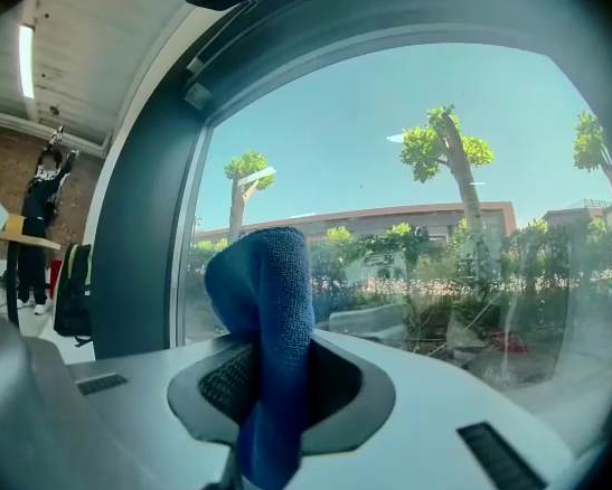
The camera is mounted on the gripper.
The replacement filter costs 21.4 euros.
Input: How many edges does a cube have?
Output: Twelve edges
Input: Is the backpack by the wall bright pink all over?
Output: No, the backpack is black with yellow-green trim.
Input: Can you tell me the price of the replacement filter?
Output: The replacement filter costs 21.4 euros.
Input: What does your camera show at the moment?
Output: A blue cloth is held upright in a dark gripper over a white surface beside a large window, with trees and a building outside and a person standing indoors on the left.
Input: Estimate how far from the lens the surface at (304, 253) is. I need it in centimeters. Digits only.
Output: 9.6
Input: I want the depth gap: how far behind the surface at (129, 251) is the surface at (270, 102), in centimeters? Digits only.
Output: 6.8
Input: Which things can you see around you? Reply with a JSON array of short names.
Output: ["blue cloth", "gripper", "white surface", "window", "trees", "hedge", "building", "person", "backpack", "ceiling light", "brick wall"]
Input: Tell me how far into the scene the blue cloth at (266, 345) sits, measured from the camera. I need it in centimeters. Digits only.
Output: 7.7
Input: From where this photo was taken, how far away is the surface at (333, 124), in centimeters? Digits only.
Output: 18.9
